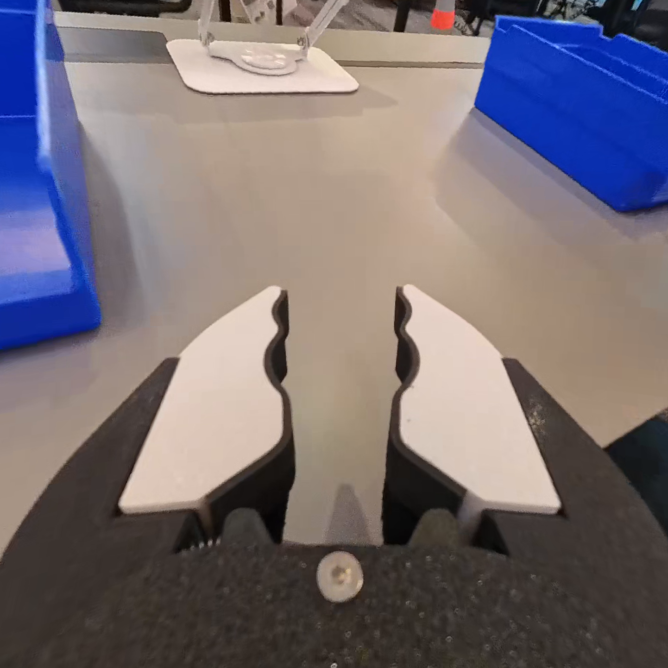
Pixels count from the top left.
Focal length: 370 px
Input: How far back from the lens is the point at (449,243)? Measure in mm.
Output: 316mm
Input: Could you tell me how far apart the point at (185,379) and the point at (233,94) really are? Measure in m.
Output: 0.460m
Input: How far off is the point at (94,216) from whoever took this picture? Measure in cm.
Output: 27.5cm
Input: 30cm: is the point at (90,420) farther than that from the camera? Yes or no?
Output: no
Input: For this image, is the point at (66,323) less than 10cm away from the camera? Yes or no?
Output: no
